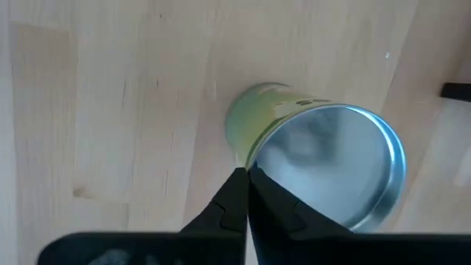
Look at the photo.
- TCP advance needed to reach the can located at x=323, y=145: 31mm
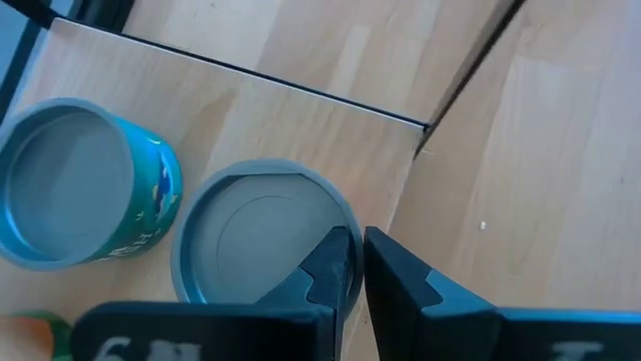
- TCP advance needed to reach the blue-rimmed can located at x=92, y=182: 21mm
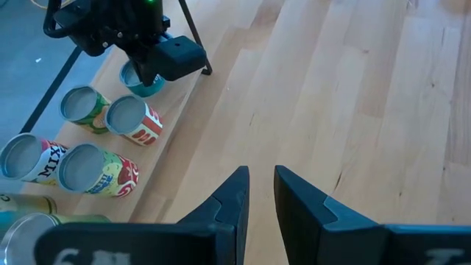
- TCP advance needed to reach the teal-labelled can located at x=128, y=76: 293mm
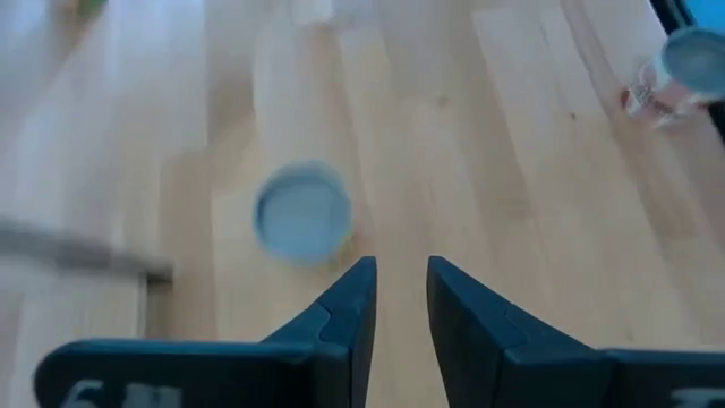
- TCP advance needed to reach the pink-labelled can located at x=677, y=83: 210mm
